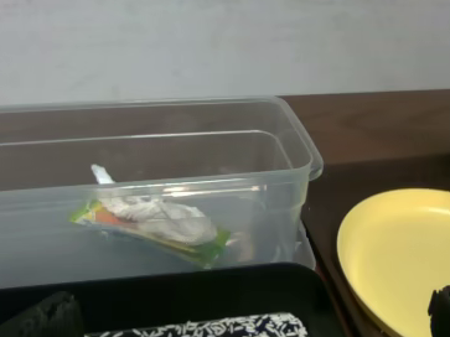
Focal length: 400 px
### whats the distance to the round pale-yellow plate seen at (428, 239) from the gripper fingers
(in mm)
297 millimeters.

